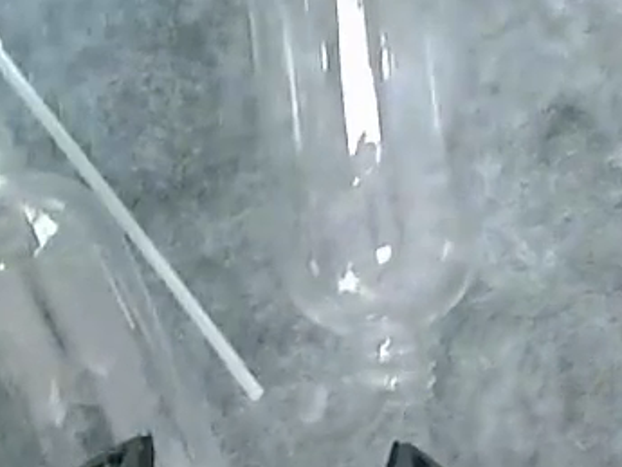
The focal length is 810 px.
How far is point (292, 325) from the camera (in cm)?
19.7
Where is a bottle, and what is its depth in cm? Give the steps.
Position in the image: (29, 282)
Opposite edges: (2, 415), (161, 334)
Apparent size = √((161 - 2)² + (415 - 334)²) = 178 px
Actual size ≈ 4.1 cm
Distance from the camera = focal length × actual size / apparent size = 810 × 4.1 / 178 = 18.7 cm
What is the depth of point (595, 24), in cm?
20.4
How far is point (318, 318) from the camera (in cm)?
19.7
